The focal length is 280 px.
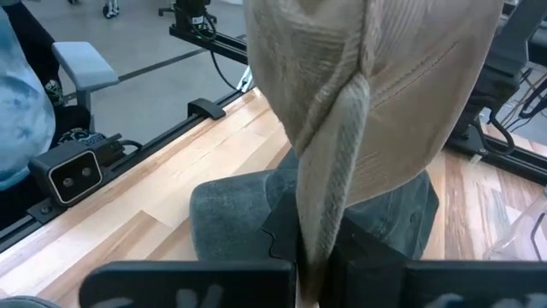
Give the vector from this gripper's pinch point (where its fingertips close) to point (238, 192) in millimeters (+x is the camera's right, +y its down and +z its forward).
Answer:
(-45, 18, 165)

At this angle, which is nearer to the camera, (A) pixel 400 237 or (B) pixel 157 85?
(A) pixel 400 237

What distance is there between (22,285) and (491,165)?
0.64 meters

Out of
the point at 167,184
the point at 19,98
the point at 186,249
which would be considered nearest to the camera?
the point at 186,249

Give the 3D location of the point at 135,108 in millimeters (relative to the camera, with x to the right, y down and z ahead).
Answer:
(-891, -303, 1775)

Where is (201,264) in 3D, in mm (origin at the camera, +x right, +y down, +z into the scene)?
(-9, 14, 36)

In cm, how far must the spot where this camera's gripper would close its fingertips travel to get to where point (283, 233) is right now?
3.9

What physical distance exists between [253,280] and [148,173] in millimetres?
321

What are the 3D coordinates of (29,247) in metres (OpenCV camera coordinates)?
(-0.208, 0.078, 0.234)

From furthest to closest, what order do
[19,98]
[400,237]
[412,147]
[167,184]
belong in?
[19,98] → [167,184] → [400,237] → [412,147]

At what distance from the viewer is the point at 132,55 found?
232.0cm

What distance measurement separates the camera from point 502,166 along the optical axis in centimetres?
47.9

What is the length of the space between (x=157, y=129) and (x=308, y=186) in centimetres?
173.4

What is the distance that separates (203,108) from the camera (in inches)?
16.99

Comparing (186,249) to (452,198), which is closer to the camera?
(186,249)

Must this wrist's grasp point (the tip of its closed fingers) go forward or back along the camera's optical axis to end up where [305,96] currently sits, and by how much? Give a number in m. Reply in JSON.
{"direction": "back", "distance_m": 0.040}

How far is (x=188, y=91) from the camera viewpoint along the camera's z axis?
81.11 inches

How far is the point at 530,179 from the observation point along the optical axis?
470 mm

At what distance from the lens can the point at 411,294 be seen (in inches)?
1.45

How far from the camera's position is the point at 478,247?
1.092 feet

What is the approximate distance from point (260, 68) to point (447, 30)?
52 mm

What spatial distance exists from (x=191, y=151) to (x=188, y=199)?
8.2 cm

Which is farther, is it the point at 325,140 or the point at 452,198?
the point at 452,198

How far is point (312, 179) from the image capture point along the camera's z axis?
7.3 centimetres

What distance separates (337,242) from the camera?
6.7cm

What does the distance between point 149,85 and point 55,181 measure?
198.5 centimetres

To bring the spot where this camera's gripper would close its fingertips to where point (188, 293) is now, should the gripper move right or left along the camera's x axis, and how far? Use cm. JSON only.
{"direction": "left", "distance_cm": 2.2}
